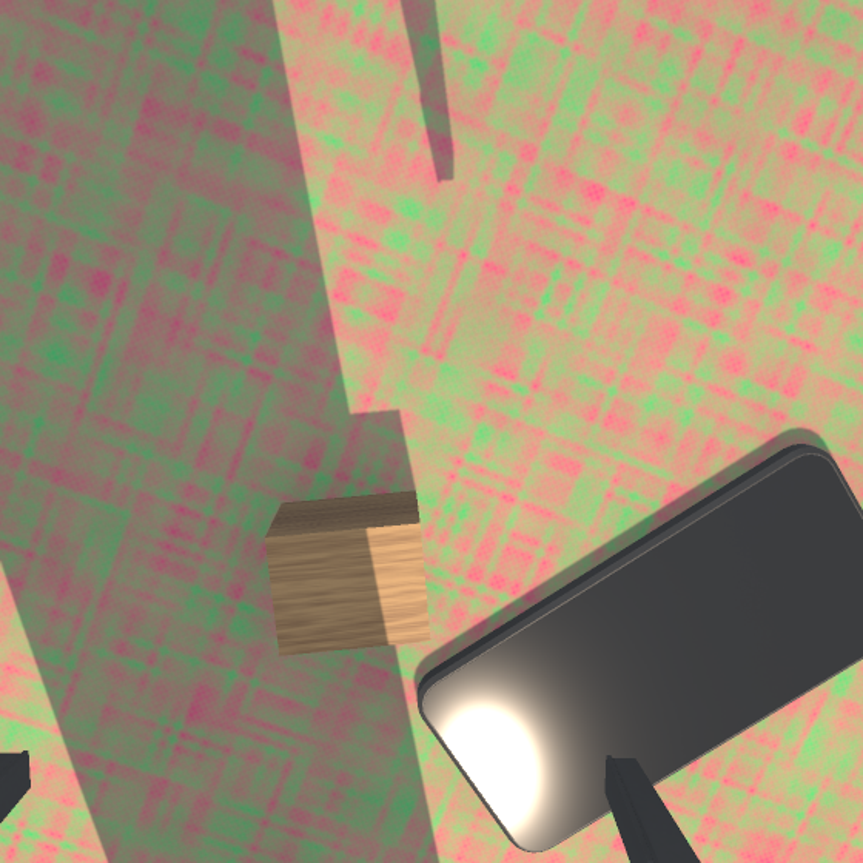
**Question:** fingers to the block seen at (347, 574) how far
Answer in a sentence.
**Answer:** The gap from the gripper tips to the block seen at (347, 574) is around 9.6 centimetres.

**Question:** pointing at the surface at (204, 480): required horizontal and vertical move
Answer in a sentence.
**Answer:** To point right at the surface at (204, 480), I need to shift 5.0 centimetres to the left and 1.8 centimetres up.

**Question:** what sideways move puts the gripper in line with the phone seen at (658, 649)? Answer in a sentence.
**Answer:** Compared with the fingertips, the phone seen at (658, 649) sits off to the side by 8.7 centimetres to the right.

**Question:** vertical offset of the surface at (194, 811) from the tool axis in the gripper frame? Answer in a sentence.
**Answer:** Aligning the fingers with the surface at (194, 811), as seen in the wrist camera, takes a vertical move of 9.1 centimetres down.

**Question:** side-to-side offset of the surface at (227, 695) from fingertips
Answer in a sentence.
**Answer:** The sideways correction needed to align the end effector with the surface at (227, 695) is 4.7 centimetres to the left.

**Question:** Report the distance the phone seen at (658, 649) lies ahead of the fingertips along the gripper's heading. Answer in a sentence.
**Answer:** The forward offset of the phone seen at (658, 649) from the gripper's fingertips along the tool axis is 12.8 centimetres.

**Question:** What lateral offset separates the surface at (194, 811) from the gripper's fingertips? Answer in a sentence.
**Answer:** Laterally, the surface at (194, 811) lies away from the gripper tips by 5.8 centimetres to the left.

